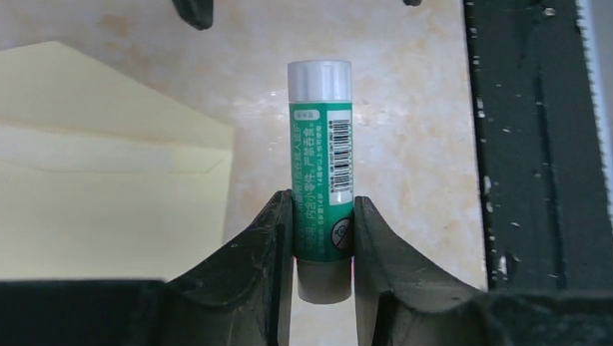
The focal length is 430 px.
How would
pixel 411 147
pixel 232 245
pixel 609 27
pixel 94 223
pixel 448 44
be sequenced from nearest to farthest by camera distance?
pixel 232 245
pixel 94 223
pixel 411 147
pixel 448 44
pixel 609 27

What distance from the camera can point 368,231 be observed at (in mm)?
107

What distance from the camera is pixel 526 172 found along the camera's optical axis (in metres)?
0.35

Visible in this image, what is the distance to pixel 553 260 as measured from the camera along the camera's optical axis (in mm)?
339

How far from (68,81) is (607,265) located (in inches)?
16.93

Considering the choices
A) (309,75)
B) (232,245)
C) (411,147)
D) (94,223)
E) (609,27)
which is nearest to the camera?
(232,245)

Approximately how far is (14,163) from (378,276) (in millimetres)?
273

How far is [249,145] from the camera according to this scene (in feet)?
1.00

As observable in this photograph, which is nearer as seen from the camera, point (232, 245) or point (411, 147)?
point (232, 245)

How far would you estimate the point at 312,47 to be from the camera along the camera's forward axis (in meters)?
0.33

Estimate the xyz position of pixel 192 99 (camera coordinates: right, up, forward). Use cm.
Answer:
(-8.0, 5.2, 30.3)

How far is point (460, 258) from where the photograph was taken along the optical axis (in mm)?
326

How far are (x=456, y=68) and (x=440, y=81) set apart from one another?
20 mm

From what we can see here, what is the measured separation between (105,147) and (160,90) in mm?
53

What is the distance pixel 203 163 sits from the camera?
0.30 metres

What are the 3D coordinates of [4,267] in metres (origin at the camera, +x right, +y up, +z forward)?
(-0.179, -0.056, 0.263)

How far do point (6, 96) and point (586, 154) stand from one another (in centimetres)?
44.1

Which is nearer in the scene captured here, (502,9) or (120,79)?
(120,79)

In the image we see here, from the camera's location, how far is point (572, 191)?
350 mm

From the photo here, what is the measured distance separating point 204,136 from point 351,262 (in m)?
0.19

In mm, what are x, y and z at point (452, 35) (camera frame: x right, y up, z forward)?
(125, 118, 358)

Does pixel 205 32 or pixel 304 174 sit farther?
pixel 205 32

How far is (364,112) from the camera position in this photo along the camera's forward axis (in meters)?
0.33
